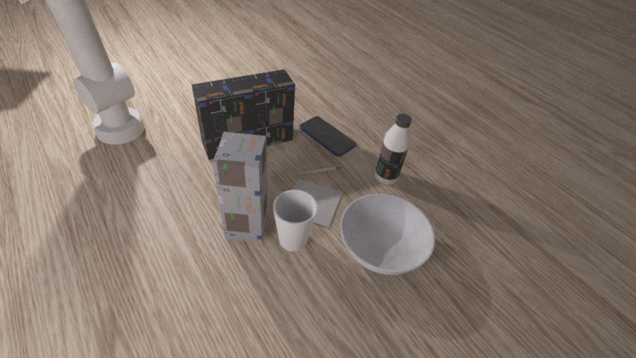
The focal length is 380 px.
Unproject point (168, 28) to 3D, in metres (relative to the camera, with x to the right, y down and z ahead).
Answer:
(-0.496, -0.499, 1.250)

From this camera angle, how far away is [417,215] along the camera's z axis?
72.7 cm

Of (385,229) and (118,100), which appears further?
(118,100)

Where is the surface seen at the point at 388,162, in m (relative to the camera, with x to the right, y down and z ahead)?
(0.150, -0.035, 0.796)

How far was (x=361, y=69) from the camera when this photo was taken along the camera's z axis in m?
1.173

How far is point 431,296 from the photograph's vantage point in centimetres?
66.4

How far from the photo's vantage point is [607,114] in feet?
3.665

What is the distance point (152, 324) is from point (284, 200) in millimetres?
290

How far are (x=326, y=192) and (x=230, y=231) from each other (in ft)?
0.732

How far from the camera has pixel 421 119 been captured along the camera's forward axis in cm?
102.1

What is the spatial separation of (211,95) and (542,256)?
0.730 m

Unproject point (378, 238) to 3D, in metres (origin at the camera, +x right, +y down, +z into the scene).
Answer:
(0.119, 0.116, 0.735)

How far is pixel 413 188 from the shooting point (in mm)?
841

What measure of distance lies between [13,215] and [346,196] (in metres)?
0.639

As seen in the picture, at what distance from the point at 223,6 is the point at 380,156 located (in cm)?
97.5

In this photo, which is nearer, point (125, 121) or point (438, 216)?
point (438, 216)

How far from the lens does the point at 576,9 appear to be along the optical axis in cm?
169.2

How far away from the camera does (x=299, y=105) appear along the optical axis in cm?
101.8

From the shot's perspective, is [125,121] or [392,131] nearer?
[392,131]

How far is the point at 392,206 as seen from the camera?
750 millimetres

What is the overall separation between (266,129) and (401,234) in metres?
0.377
